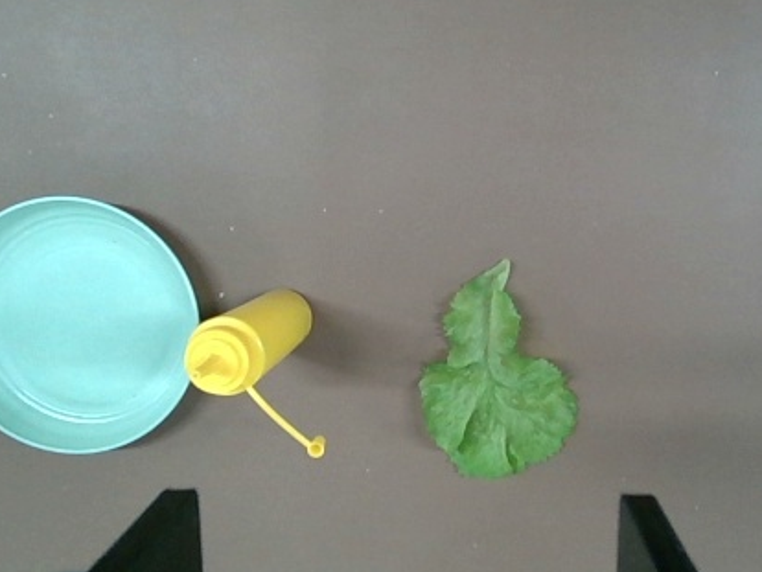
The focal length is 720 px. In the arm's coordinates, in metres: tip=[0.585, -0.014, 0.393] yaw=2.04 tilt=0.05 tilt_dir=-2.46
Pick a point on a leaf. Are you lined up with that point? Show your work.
Leaf: at (501, 405)
Spot straight below the gripper: (450, 294)
Offset right in the picture ~ 0.038 m
Offset up in the picture ~ -0.087 m
Picture right, in the arm's axes = (cos(yaw), sin(yaw)) = (cos(2.04), sin(2.04)) = (-0.452, 0.892)
Picture up, in the arm's axes = (-sin(yaw), cos(yaw)) = (-0.892, -0.452)
Move = offset right * picture right + offset up * picture up = 0.038 * (-0.452, 0.892) + (-0.087) * (-0.892, -0.452) = (0.060, 0.073) m
New position = tip + move = (0.585, -0.014) + (0.060, 0.073) = (0.645, 0.059) m
Distance to move = sqrt(0.060**2 + 0.073**2) = 0.094 m
Lined up (within 0.02 m)? 0.094 >= 0.02, so no
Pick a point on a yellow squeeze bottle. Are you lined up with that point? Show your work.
Yellow squeeze bottle: at (243, 341)
Spot straight below the gripper: (450, 294)
Offset right in the picture ~ -0.117 m
Offset up in the picture ~ -0.008 m
Picture right, in the arm's axes = (cos(yaw), sin(yaw)) = (cos(2.04), sin(2.04)) = (-0.452, 0.892)
Picture up, in the arm's axes = (-sin(yaw), cos(yaw)) = (-0.892, -0.452)
Move = offset right * picture right + offset up * picture up = -0.117 * (-0.452, 0.892) + (-0.008) * (-0.892, -0.452) = (0.060, -0.101) m
New position = tip + move = (0.585, -0.014) + (0.060, -0.101) = (0.645, -0.115) m
Distance to move = sqrt(0.060**2 + (-0.101)**2) = 0.117 m
Lined up (within 0.02 m)? 0.117 >= 0.02, so no
